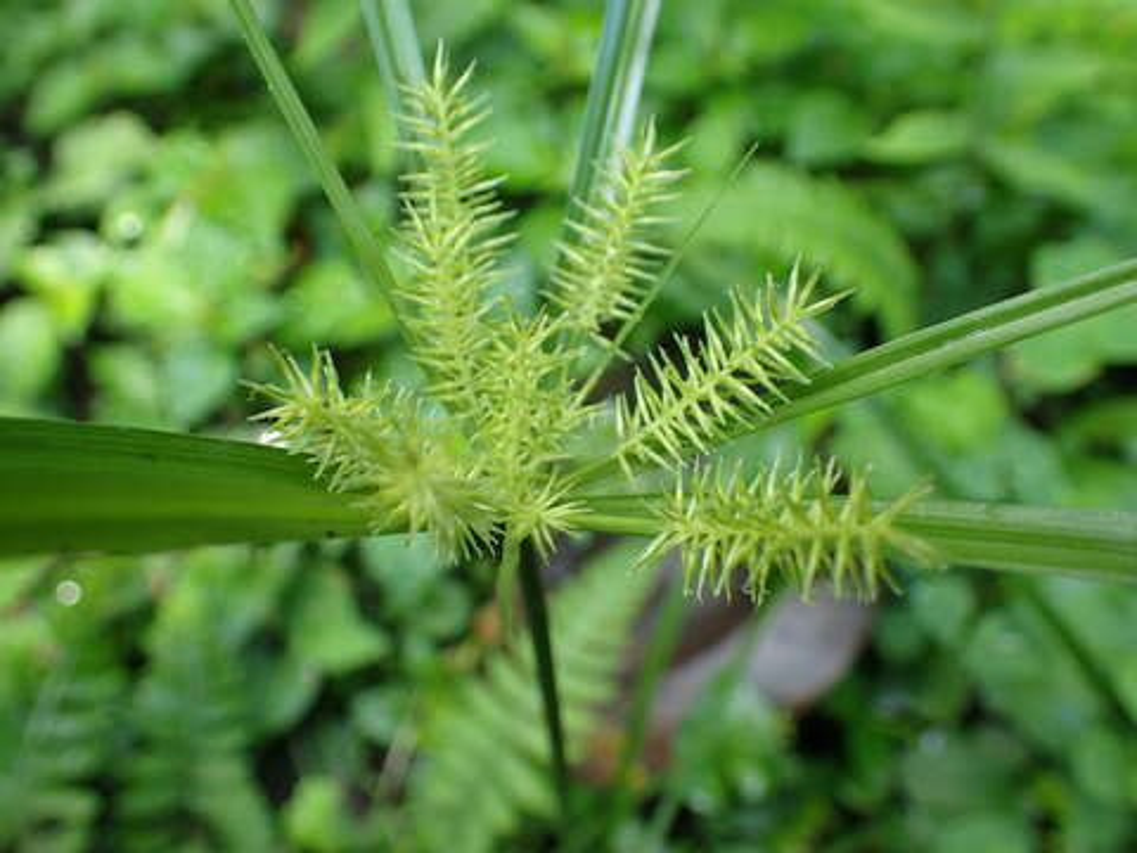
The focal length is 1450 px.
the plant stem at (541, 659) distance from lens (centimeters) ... 12
